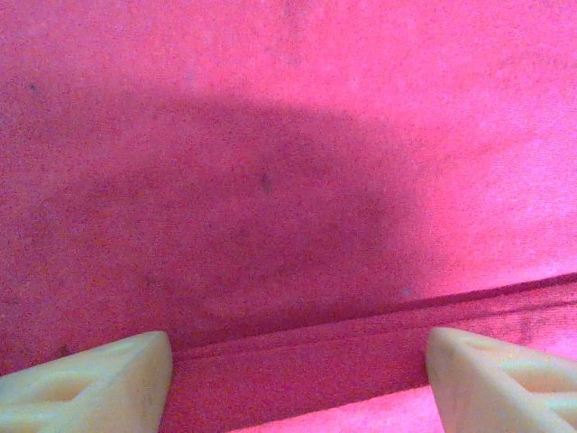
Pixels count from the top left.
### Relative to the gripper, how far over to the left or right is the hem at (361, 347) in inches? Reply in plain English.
Taken left-right from the claw, the hem at (361, 347) is located 0.7 inches to the right.

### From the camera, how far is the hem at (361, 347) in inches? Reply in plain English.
Seen from the camera, the hem at (361, 347) lies at a depth of 4.0 inches.

